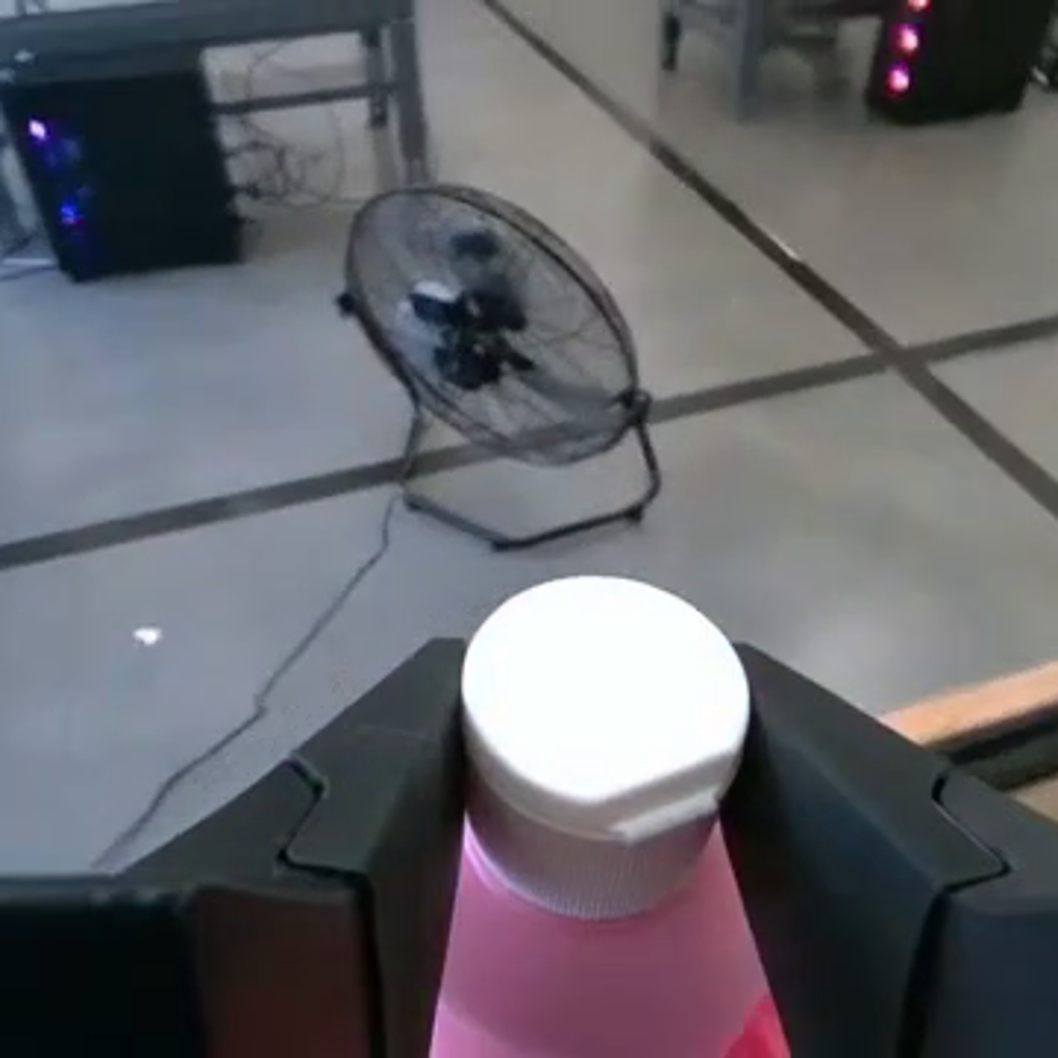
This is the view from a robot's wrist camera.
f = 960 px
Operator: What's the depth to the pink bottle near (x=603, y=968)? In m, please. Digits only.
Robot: 0.094
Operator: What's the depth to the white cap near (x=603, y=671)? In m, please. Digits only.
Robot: 0.088
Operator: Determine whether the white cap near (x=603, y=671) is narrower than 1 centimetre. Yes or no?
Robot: no
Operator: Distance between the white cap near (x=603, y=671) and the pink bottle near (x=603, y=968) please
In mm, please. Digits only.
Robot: 31
